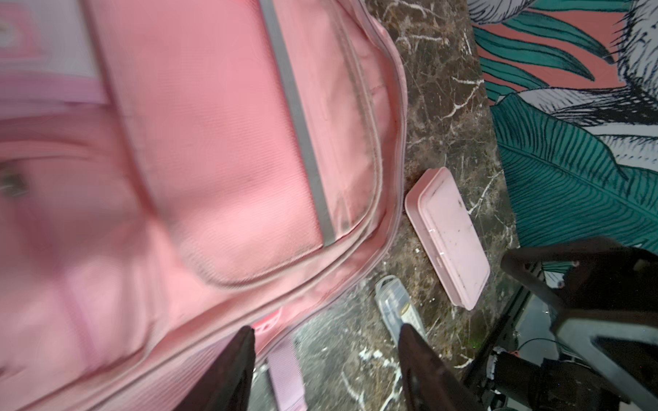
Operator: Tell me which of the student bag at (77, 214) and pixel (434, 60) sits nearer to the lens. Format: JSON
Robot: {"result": "student bag at (77, 214)"}
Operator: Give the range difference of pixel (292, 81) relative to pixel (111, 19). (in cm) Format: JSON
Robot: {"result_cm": 5.1}
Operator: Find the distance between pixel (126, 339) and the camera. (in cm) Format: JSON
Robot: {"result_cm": 12.9}
